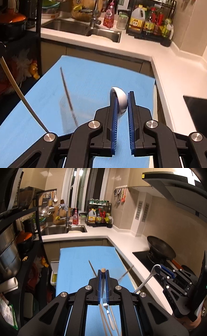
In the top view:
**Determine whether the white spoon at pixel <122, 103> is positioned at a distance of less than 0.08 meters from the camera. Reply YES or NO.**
NO

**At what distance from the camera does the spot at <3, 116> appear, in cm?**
Roughly 72.6 centimeters

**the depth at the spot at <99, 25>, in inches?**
Roughly 51.5 inches

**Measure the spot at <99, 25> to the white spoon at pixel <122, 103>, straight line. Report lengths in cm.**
Roughly 132.4 centimeters

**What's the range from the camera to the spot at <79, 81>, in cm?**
Roughly 66.1 centimeters

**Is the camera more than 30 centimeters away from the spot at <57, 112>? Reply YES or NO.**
YES

